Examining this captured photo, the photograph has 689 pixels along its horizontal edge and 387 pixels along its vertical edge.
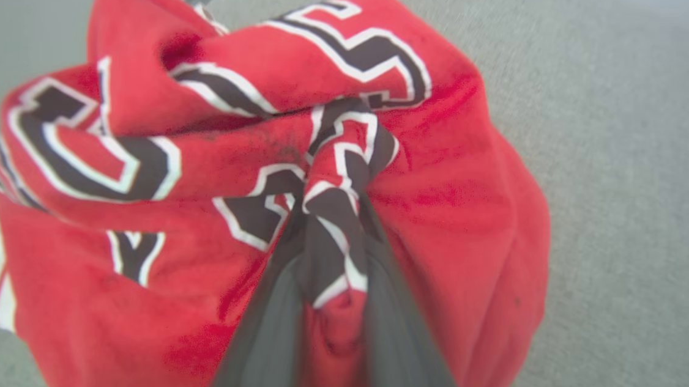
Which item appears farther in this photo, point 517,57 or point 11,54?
point 11,54

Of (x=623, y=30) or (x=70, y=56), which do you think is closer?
(x=623, y=30)

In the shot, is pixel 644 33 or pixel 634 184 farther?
pixel 644 33

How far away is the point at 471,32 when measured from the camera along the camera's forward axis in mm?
176

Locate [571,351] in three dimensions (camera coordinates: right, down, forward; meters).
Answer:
(0.092, 0.065, 0.122)

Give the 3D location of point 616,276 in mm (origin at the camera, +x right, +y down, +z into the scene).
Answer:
(120, 37, 130)

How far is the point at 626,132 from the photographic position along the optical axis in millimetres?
153

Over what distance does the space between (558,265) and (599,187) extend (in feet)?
0.154

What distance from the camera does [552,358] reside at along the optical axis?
4.78 inches

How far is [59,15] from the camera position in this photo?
14.55 inches

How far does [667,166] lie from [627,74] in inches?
2.38

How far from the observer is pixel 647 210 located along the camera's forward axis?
139 mm

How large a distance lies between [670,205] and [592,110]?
0.196 feet

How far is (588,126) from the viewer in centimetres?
15.3

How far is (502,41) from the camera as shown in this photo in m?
0.173

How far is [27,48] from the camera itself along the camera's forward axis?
1.174 ft
